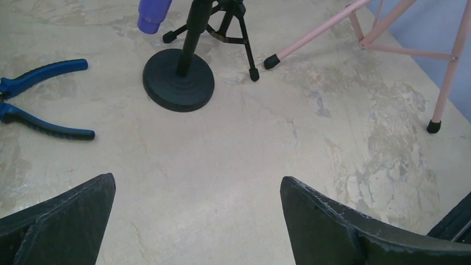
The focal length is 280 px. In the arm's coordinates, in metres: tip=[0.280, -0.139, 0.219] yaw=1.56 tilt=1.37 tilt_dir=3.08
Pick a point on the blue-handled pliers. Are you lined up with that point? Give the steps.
Blue-handled pliers: pixel (11, 113)
Going straight down, the gripper lands at: (158, 244)
Offset right in the image ≈ -0.183 m
Offset up in the image ≈ 0.129 m
Image right, in the arm's axes = (cos(yaw), sin(yaw)) = (cos(1.56), sin(1.56)) = (0.011, 1.000)
Image up, in the arm's axes = (-sin(yaw), cos(yaw)) = (-1.000, 0.011)
Move = offset right · image right + offset up · image up = -0.183 · (0.011, 1.000) + 0.129 · (-1.000, 0.011) = (-0.131, -0.182) m
Goal = tip + move = (0.280, -0.139) + (-0.131, -0.182) = (0.149, -0.321) m
Length of the move = √((-0.131)² + (-0.182)²) = 0.224 m
Lined up (within 0.02 m)? 0.224 ≥ 0.02, so no
